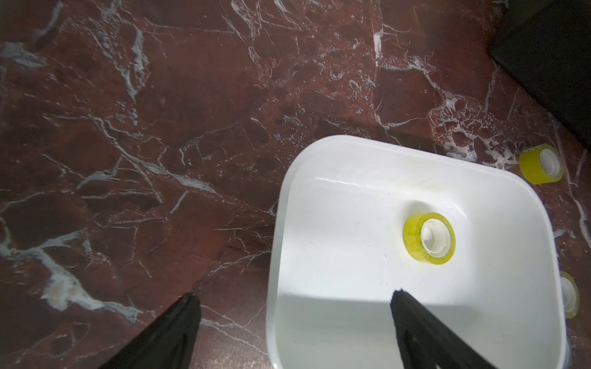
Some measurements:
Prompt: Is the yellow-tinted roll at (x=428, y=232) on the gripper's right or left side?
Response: right

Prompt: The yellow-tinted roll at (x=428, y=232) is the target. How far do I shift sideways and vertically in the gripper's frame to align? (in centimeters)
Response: right 14.5, down 5.9

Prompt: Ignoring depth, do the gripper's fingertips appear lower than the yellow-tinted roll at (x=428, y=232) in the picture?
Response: yes

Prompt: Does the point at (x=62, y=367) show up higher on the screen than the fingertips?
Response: no

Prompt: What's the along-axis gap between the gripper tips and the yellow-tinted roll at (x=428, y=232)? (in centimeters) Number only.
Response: 11.6

